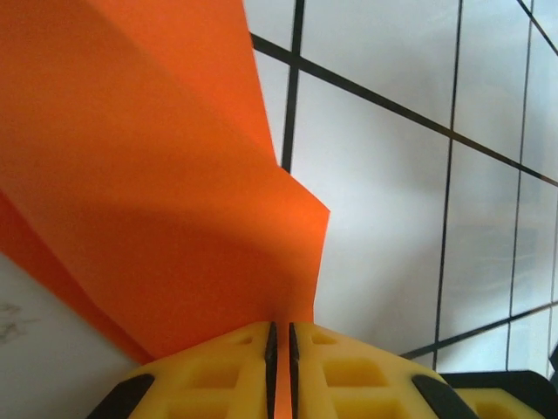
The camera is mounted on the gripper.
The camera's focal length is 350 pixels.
[INFO] camera proximity the surface at column 298, row 284 vs the surface at column 135, row 226: surface at column 135, row 226
[INFO] the paper at column 157, row 175 depth estimate (meters): 0.07
[INFO] closest to lens, the surface at column 136, row 222 or the surface at column 355, row 231: surface at column 136, row 222
